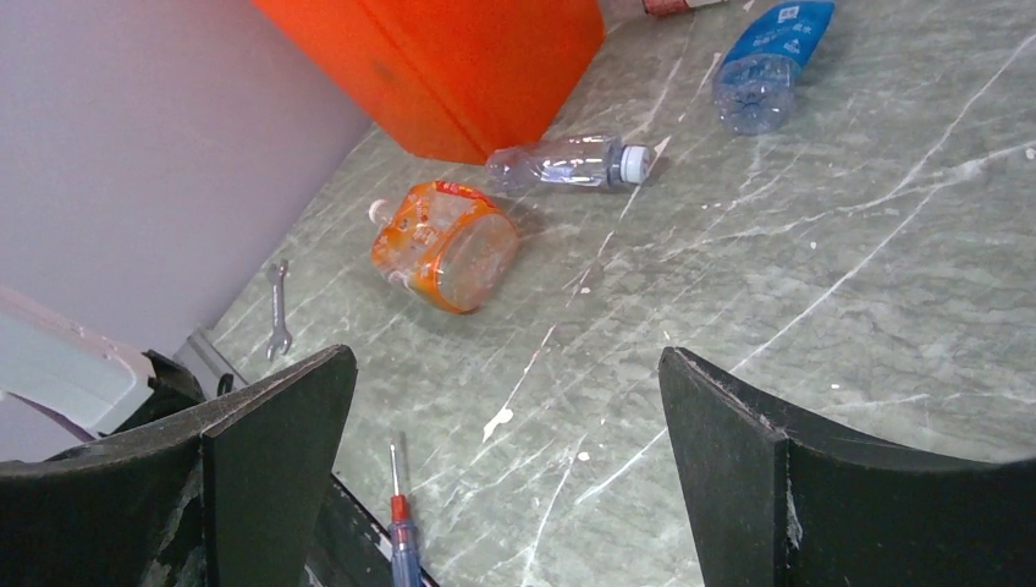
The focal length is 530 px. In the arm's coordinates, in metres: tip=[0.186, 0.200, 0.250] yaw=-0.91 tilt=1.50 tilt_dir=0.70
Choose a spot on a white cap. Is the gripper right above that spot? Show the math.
White cap: pixel (634, 168)
Where the gripper would land: (710, 523)
Offset right in the picture ≈ -0.002 m
Offset up in the picture ≈ 0.285 m
Picture right, in the arm's axes = (cos(yaw), sin(yaw)) = (cos(-0.91), sin(-0.91)) = (0.614, -0.790)
Picture up, in the arm's axes = (-sin(yaw), cos(yaw)) = (0.790, 0.614)
Move = offset right × picture right + offset up × picture up = -0.002 × (0.614, -0.790) + 0.285 × (0.790, 0.614) = (0.224, 0.177) m
Goal = tip + move = (0.186, 0.200) + (0.224, 0.177) = (0.410, 0.377) m
Distance to move = √(0.224² + 0.177²) = 0.285 m
Lined up (within 0.02 m)? 0.285 ≥ 0.02, so no
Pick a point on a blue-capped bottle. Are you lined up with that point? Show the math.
Blue-capped bottle: pixel (771, 51)
Where the gripper would land: (710, 523)
Offset right in the picture ≈ 0.129 m
Offset up in the picture ≈ 0.343 m
Picture right, in the arm's axes = (cos(yaw), sin(yaw)) = (cos(-0.91), sin(-0.91)) = (0.614, -0.790)
Picture up, in the arm's axes = (-sin(yaw), cos(yaw)) = (0.790, 0.614)
Move = offset right × picture right + offset up × picture up = 0.129 × (0.614, -0.790) + 0.343 × (0.790, 0.614) = (0.350, 0.109) m
Goal = tip + move = (0.186, 0.200) + (0.350, 0.109) = (0.536, 0.309) m
Distance to move = √(0.350² + 0.109²) = 0.367 m
Lined up (within 0.02 m)? 0.367 ≥ 0.02, so no
